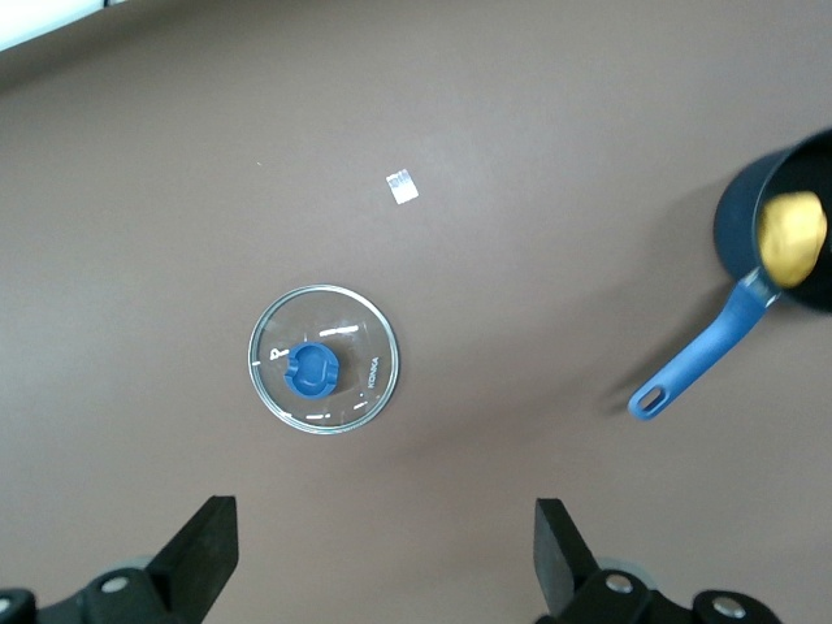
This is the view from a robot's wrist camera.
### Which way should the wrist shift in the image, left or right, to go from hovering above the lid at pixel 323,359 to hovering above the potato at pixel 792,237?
right

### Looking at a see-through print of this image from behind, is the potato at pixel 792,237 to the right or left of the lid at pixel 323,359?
left

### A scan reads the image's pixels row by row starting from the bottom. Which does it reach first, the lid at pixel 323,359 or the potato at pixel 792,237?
the lid

